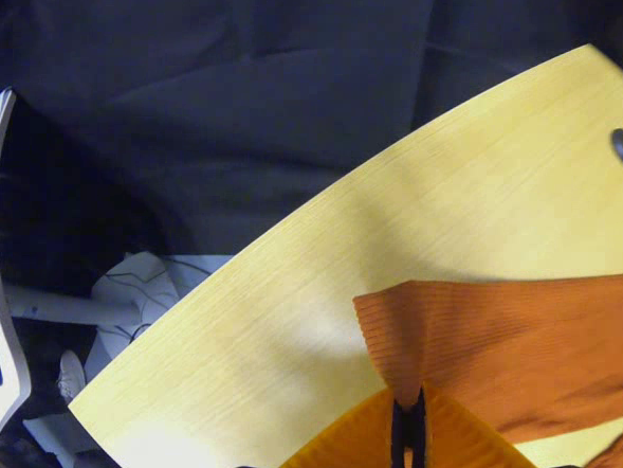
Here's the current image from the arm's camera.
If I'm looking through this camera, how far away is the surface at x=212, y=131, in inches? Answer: ~25.1 in
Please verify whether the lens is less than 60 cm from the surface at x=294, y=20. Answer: yes
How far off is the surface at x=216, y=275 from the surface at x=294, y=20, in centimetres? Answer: ~39.1 cm
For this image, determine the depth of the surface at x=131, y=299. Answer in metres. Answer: ~0.955 m
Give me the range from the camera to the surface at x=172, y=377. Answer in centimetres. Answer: ~21.7 cm
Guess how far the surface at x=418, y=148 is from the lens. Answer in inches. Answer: ~9.6 in
